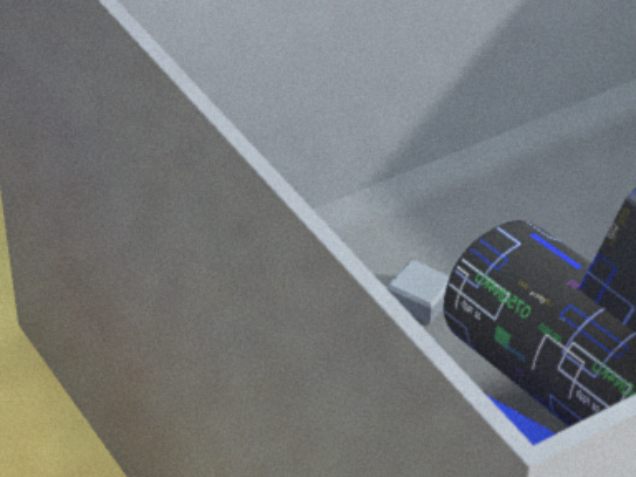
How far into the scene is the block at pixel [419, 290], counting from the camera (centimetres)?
69.6 cm
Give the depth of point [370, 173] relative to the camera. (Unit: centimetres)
75.6 cm
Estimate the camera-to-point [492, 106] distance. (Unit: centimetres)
77.6 cm
